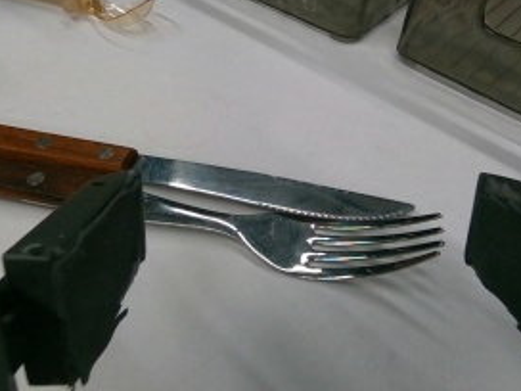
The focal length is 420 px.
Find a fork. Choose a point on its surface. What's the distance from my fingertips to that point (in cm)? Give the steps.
Where the fingertips would meet: at (296, 185), depth ≈ 11.2 cm
Fork: at (336, 252), depth ≈ 14.0 cm
Ahead = object depth - fingertip depth = 14.0 - 11.2 = 2.8 cm
Right of the fingertips ≈ 1.5 cm
Down from the fingertips ≈ 2.4 cm
Distance = √(ahead² + right² + down²) = √(2.8² + 1.5² + 2.4²) = 4.0 cm
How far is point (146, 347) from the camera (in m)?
0.12
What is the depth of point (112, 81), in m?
0.20
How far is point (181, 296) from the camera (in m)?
0.13
